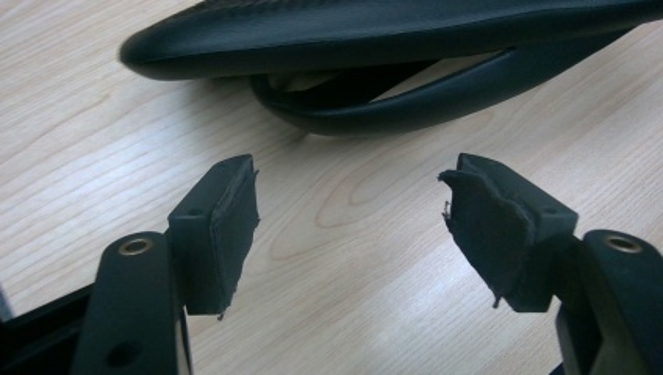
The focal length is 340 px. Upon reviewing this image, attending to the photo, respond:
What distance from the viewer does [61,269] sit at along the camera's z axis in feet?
0.56

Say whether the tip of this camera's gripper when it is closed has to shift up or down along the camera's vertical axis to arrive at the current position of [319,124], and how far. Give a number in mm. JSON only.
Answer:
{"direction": "up", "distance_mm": 24}

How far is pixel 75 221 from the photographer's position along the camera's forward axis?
0.18 meters

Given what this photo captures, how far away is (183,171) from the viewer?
186 millimetres

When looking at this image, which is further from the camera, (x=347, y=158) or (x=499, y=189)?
(x=347, y=158)

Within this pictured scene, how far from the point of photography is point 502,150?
20.0 centimetres

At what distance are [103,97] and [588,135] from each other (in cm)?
28.9

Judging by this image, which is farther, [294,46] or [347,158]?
[347,158]

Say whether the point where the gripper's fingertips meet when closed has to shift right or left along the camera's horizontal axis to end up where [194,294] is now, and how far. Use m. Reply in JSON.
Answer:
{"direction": "left", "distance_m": 0.036}

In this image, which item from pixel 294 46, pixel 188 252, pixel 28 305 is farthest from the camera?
pixel 28 305

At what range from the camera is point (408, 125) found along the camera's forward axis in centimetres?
15.4

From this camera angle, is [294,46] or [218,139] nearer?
[294,46]

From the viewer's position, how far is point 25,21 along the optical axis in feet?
0.66

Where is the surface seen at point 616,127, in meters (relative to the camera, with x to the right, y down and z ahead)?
(0.177, -0.038, 0.209)

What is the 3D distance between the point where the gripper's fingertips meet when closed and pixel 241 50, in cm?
6.3

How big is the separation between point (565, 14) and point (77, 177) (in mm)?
236

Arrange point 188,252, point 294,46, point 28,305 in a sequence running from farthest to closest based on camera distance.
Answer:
point 28,305 → point 294,46 → point 188,252

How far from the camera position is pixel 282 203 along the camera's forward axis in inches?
7.27

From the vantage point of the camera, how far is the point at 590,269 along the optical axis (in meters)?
0.07

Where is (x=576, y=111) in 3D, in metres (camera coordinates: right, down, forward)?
(0.152, -0.047, 0.210)

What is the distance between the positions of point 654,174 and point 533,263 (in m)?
0.20

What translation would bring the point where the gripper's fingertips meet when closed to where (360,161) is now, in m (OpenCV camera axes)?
(0.012, -0.010, 0.085)

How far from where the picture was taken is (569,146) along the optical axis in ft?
0.67

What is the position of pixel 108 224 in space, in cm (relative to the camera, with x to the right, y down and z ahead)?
(-11.7, 1.9, 17.7)

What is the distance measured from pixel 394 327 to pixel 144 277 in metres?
0.14

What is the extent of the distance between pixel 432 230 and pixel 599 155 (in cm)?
11.6

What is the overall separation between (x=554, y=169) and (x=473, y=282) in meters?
0.09
